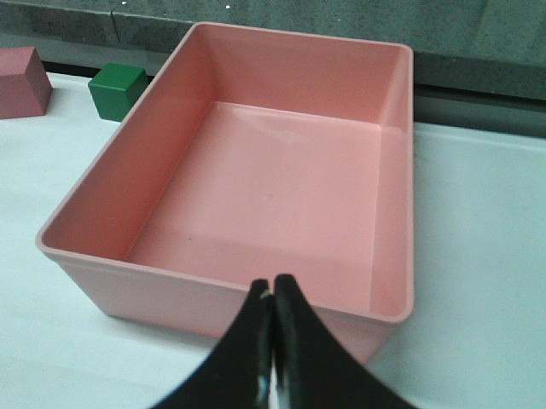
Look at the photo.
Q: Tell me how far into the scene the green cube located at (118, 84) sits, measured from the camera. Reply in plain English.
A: Seen from the camera, the green cube located at (118, 84) lies at a depth of 18.9 inches.
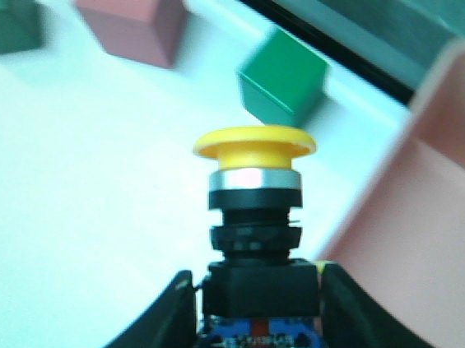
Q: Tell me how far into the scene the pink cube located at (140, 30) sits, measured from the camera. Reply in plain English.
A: Seen from the camera, the pink cube located at (140, 30) lies at a depth of 11.8 inches.
